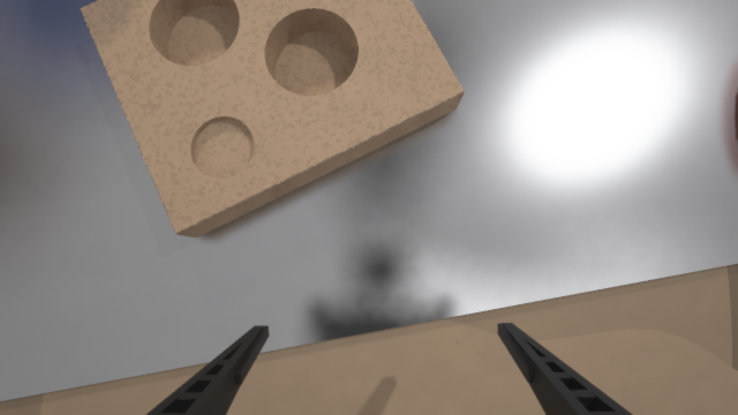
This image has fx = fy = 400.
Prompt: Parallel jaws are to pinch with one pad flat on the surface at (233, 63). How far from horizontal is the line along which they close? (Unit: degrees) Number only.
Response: 90

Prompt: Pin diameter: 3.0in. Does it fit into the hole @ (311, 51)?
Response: No

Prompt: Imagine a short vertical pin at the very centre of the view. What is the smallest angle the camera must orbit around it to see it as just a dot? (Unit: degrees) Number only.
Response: 9

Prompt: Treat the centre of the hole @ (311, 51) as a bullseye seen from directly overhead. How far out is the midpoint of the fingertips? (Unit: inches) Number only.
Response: 5.1

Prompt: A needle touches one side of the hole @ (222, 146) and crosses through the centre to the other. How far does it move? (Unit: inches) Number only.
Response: 1.2

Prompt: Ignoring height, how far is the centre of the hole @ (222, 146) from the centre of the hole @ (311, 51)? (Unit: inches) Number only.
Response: 2.5

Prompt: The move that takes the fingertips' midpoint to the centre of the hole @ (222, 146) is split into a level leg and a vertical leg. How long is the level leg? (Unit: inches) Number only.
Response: 4.3

